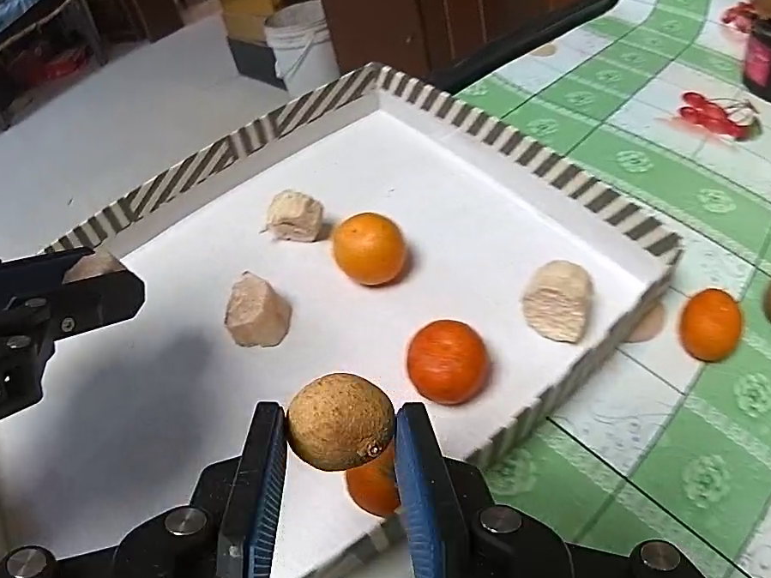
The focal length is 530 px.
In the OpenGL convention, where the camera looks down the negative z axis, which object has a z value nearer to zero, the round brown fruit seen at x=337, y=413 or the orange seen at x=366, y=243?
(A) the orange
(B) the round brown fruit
(B) the round brown fruit
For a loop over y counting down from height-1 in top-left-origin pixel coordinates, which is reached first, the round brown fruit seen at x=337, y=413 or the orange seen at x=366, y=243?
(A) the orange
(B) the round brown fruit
(B) the round brown fruit
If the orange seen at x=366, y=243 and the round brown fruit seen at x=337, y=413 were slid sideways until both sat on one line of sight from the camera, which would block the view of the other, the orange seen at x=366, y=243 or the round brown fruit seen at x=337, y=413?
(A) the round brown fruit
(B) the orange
(A) the round brown fruit
